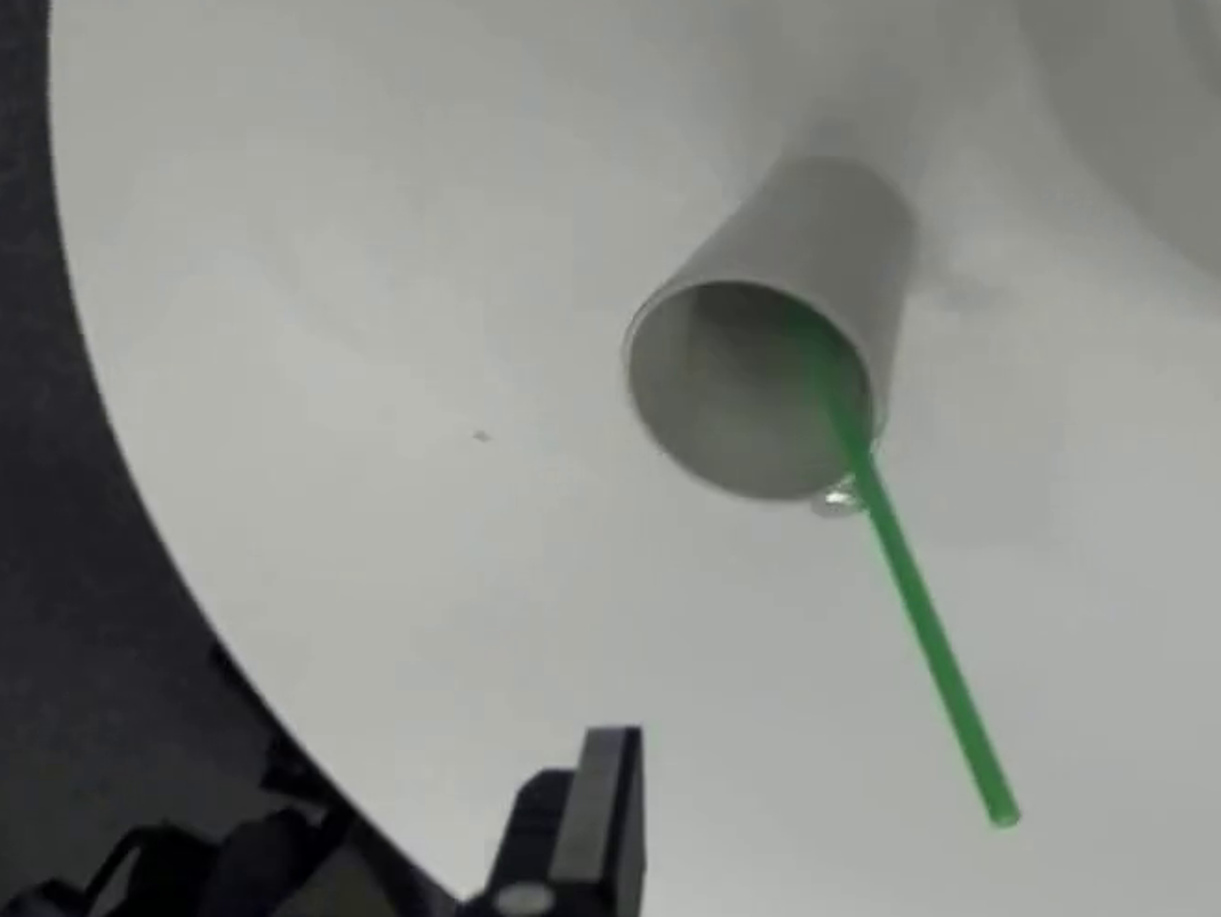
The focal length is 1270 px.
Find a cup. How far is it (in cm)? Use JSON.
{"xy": [789, 284], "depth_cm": 37.2}
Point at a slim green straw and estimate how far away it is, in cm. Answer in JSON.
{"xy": [830, 381], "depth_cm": 42.7}
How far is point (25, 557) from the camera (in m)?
2.442
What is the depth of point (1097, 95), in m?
0.391
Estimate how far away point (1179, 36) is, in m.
0.378
